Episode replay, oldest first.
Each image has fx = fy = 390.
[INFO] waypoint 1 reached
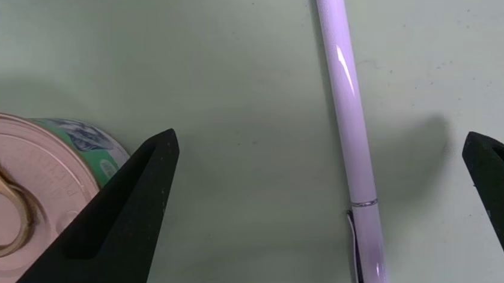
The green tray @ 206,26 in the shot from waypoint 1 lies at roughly 5.5 in from the camera.
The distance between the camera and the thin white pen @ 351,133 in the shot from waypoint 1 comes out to 5.2 in.
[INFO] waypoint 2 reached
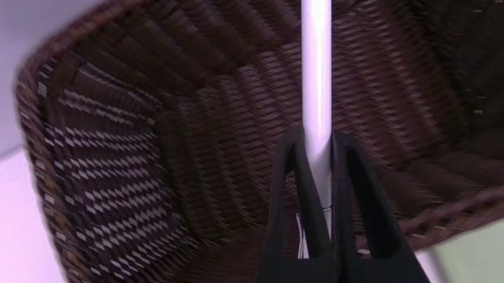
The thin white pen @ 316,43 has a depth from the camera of 4.4 in.
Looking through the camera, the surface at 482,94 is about 9.0 in away.
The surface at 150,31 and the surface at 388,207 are 8.5 in apart.
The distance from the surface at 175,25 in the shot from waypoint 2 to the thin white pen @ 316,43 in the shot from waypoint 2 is 6.8 in.
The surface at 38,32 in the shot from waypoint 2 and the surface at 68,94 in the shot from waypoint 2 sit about 1.7 in from each other.
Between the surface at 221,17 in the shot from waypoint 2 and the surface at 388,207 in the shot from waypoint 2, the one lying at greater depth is the surface at 221,17 in the shot from waypoint 2.
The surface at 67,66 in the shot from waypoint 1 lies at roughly 5.7 in from the camera.
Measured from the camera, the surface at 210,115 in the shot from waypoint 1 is 5.5 in away.
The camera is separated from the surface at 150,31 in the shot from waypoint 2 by 10.3 in.
